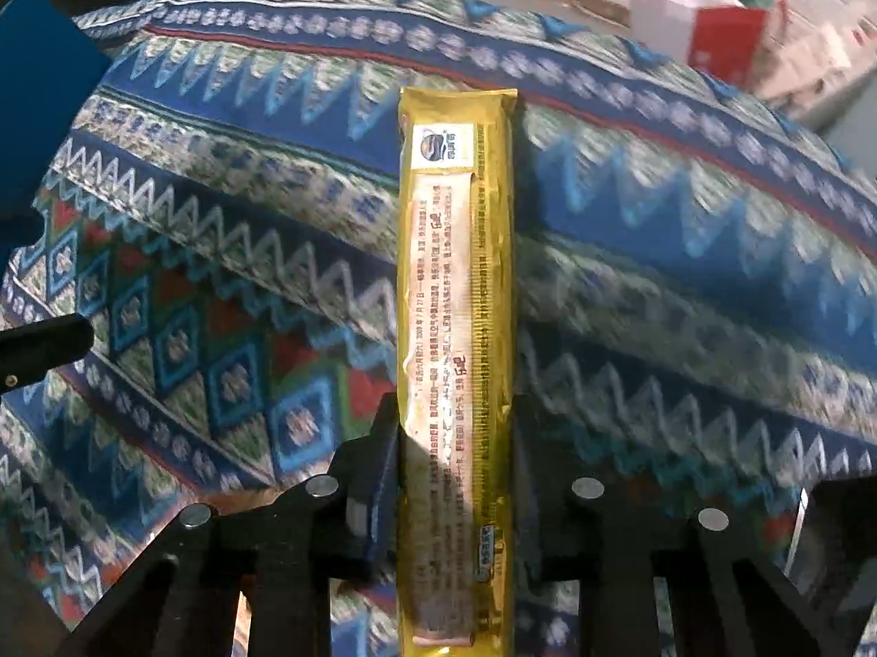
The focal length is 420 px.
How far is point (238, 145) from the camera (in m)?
0.171
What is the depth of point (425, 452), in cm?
10.0
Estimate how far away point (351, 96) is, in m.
0.164
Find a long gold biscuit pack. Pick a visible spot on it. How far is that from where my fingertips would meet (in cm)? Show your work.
Where the fingertips would meet: at (459, 419), depth ≈ 12.9 cm
Long gold biscuit pack: at (456, 303), depth ≈ 10.7 cm
Forward = object depth - fingertip depth = 10.7 - 12.9 = -2.2 cm
Right of the fingertips ≈ -0.1 cm
Down from the fingertips ≈ -3.6 cm
Total distance = sqrt(forward^2 + right^2 + down^2) = sqrt((-2.2)^2 + (-0.1)^2 + (-3.6)^2) = 4.2 cm
